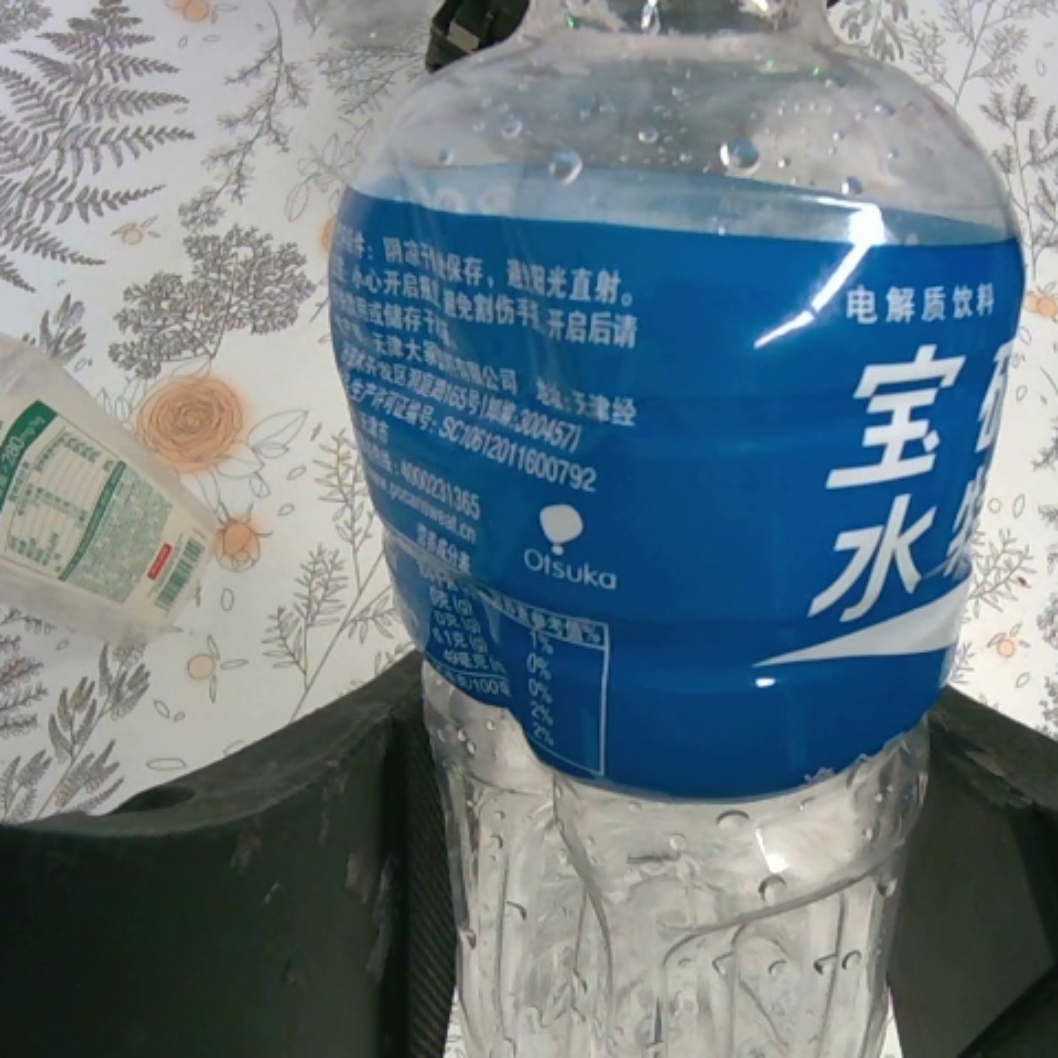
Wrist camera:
Operator: Judging by the image, which way, down or up, should the printed label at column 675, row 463 go to reach the tall bottle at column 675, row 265?
Robot: Up.
Operator: Is the printed label over 4 inches across? Answer yes or no.
Robot: No.
